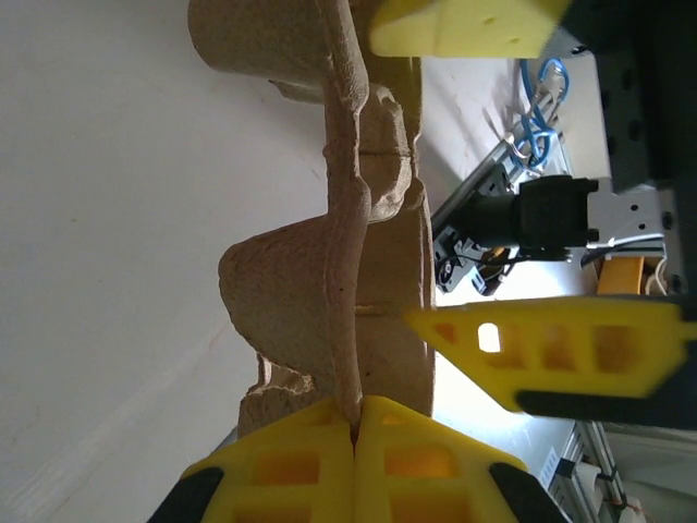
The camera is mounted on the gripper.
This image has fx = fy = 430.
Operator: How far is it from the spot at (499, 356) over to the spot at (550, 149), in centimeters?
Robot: 68.0 cm
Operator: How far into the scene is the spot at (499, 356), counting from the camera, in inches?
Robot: 4.1 in
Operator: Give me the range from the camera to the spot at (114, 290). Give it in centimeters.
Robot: 27.7 cm
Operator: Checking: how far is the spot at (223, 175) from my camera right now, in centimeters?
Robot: 32.6 cm
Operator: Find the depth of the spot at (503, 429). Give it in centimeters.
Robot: 60.2 cm
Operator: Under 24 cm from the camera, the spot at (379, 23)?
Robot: yes
